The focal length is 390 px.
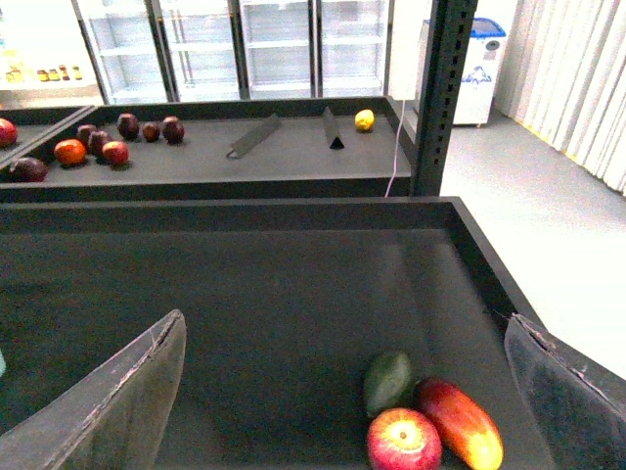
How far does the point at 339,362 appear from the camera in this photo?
57.3 centimetres

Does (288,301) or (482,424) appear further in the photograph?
(288,301)

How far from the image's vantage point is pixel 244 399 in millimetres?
528

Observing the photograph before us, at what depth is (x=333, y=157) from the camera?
1221mm

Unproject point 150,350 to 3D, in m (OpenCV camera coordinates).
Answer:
(-0.034, 0.023, 0.081)

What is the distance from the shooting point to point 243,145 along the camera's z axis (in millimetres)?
1287

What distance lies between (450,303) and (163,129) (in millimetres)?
1115

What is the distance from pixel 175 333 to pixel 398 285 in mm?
661

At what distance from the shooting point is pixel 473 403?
0.46 metres

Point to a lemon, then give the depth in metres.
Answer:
(364, 119), 1.401 metres

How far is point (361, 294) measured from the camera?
2.303 ft

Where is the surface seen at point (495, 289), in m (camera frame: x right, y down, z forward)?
(0.298, 0.081, 0.634)

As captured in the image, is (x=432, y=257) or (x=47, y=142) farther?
(x=47, y=142)

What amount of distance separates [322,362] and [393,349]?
0.11 meters

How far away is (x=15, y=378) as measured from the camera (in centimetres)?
55.2

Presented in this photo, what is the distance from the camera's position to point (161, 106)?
152.5cm

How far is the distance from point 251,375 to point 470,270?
0.44 m
